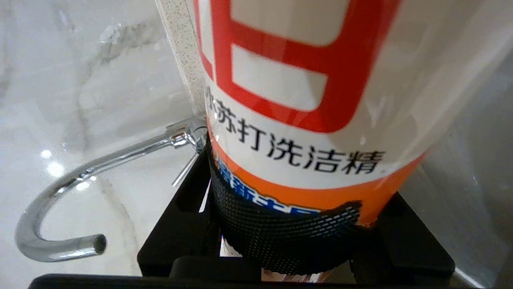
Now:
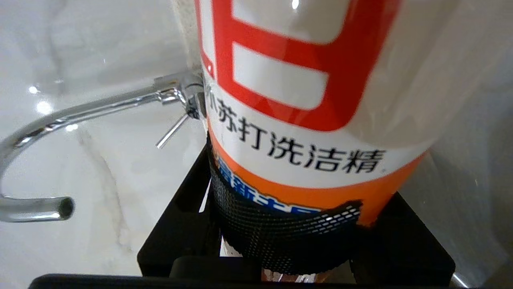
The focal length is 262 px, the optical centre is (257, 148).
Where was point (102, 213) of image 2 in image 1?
[123, 259]
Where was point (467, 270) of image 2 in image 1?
[479, 270]
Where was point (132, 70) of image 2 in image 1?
[145, 121]
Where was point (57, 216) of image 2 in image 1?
[93, 252]
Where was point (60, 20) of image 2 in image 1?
[86, 88]
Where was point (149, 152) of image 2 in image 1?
[164, 194]
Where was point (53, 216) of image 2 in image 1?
[89, 252]
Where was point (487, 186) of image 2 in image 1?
[474, 186]
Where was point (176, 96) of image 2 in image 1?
[186, 139]
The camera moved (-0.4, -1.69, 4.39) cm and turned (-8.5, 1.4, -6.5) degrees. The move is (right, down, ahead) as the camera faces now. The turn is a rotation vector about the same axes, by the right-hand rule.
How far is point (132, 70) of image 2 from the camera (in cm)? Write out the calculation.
Match in image 1: (145, 121)
Lens distortion: small
Corrected for the turn = (145, 121) rotated by (8.5, -1.4, 6.5) degrees = (140, 67)
Disparity in x = 140 - 132 = 8 px, too small to triangulate
Depth by eye: about 44.0 cm
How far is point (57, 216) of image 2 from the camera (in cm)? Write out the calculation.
Match in image 1: (93, 252)
Lens distortion: small
Corrected for the turn = (93, 252) rotated by (8.5, -1.4, 6.5) degrees = (83, 192)
Disparity in x = 83 - 57 = 26 px
Pixels from centre = 83 - 257 = -174 px
Depth = (focal length * move right - pixels from centre * move ahead) / disparity = (262 * (-0.4) - (-174) * 4.39) / 26 = (-104.8 - (-763.86)) / 26 = 659.06 / 26 = 25.3 cm
